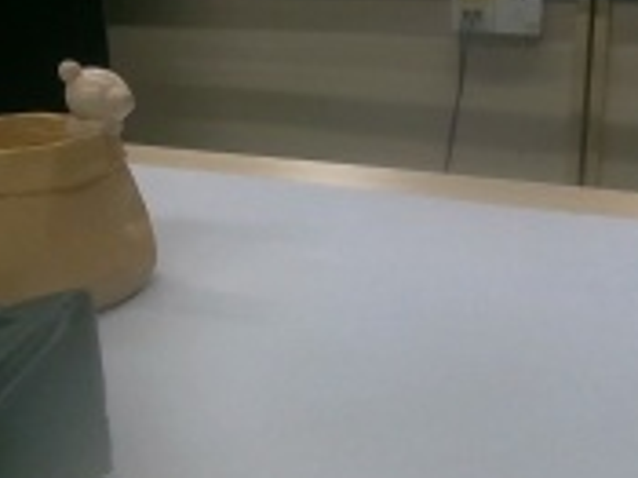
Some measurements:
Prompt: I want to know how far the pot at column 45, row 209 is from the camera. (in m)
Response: In this image, the depth of the pot at column 45, row 209 is roughly 0.346 m.

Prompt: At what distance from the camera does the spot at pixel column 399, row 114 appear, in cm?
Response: The camera sees the spot at pixel column 399, row 114 at a depth of 165.3 cm.

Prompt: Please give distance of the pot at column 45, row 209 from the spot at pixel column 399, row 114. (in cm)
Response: The distance of the pot at column 45, row 209 from the spot at pixel column 399, row 114 is about 136.0 cm.

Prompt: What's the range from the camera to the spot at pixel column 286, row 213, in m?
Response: The spot at pixel column 286, row 213 lies at roughly 0.462 m from the camera.

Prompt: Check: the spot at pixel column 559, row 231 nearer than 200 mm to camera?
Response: No

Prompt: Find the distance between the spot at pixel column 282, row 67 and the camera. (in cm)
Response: The spot at pixel column 282, row 67 lies at roughly 171.7 cm from the camera.

